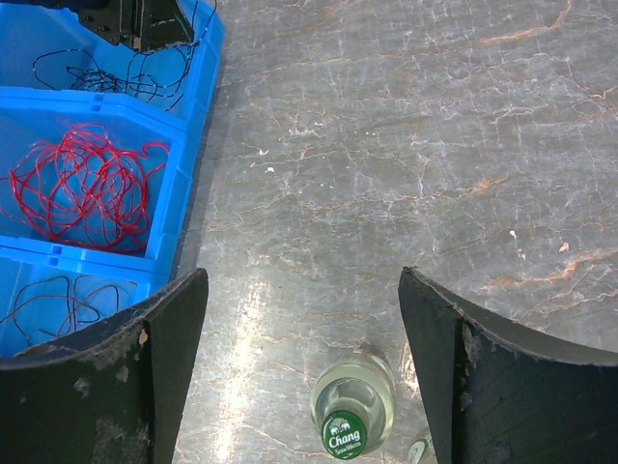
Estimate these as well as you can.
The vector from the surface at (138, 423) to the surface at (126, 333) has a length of one inch.
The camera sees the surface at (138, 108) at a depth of fifteen inches.
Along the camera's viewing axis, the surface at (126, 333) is three inches out.
